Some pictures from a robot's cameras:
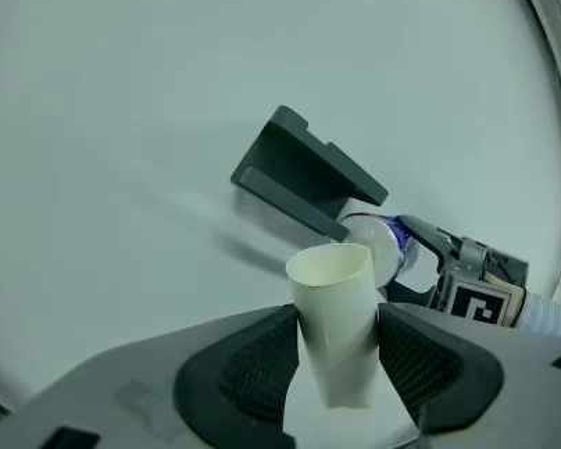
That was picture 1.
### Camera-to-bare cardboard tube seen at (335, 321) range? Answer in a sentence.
I'd say 10.0 centimetres.

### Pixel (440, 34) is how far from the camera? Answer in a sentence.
That's 26.0 centimetres.

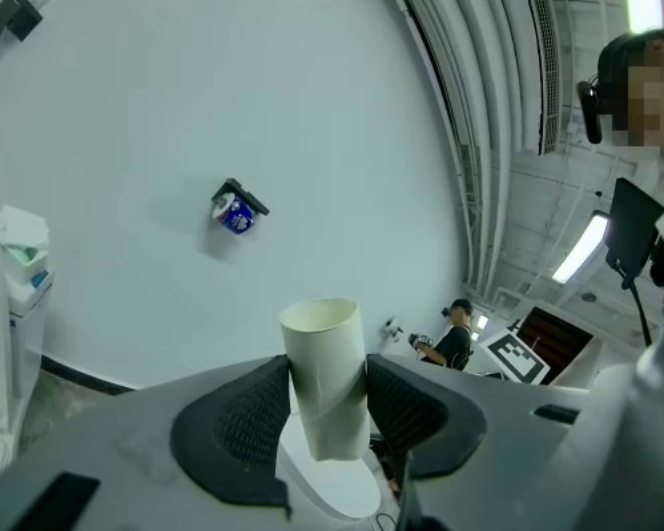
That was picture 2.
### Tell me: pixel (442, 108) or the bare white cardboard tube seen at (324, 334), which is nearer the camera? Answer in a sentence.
The bare white cardboard tube seen at (324, 334) sits closer.

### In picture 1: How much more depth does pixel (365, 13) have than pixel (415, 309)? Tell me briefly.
Just about 14.5 centimetres.

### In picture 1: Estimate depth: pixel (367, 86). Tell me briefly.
27.6 centimetres, roughly.

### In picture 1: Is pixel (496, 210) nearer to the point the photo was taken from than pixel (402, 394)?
No

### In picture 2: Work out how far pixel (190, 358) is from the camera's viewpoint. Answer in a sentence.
It's roughly 75.7 centimetres from the lens.

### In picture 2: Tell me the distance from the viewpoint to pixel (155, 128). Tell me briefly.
Depth: 40.1 centimetres.

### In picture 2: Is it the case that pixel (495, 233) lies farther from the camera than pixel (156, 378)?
Yes

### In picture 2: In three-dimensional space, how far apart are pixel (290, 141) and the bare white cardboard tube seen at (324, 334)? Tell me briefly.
Around 81.4 centimetres, point to point.

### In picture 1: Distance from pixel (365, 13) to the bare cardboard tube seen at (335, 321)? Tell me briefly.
44.3 centimetres

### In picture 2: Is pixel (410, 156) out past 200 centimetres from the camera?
No

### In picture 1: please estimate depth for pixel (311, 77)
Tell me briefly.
25.9 centimetres.

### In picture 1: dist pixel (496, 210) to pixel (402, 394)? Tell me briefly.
Somewhere around 72.0 centimetres.

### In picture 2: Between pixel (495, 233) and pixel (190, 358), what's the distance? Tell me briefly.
Somewhere around 275.3 centimetres.

